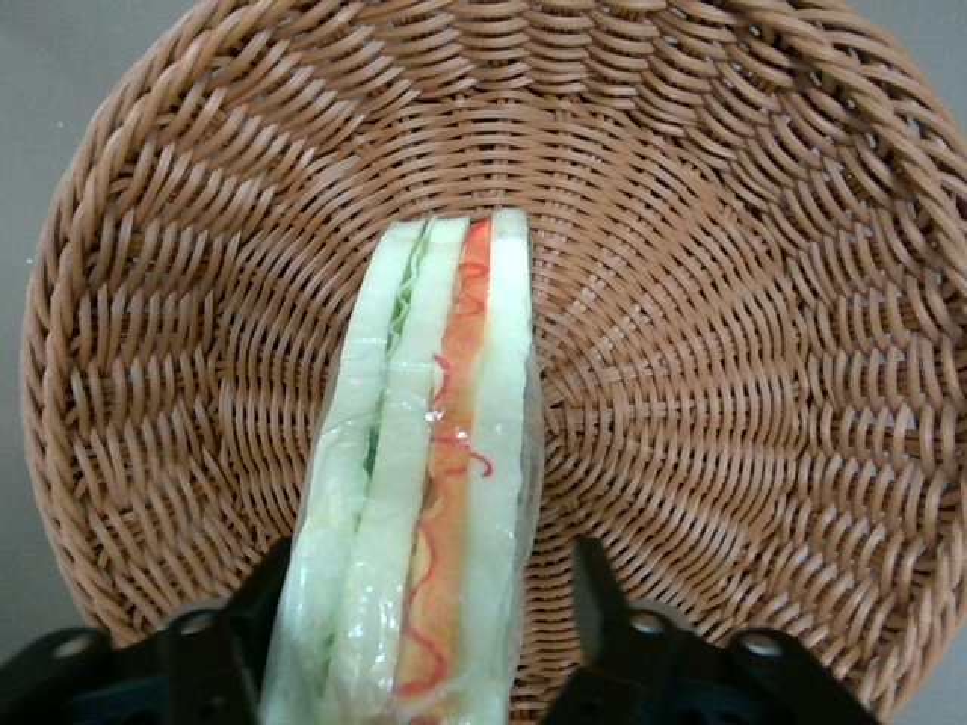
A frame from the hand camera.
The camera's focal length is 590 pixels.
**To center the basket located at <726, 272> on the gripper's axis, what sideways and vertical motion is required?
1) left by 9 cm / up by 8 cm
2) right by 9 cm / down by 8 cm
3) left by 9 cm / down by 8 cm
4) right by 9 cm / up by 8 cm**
4

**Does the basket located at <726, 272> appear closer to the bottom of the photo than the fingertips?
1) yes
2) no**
2

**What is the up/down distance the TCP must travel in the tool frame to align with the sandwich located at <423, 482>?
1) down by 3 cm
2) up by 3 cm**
2

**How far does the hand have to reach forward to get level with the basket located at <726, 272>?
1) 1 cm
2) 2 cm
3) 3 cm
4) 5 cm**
4

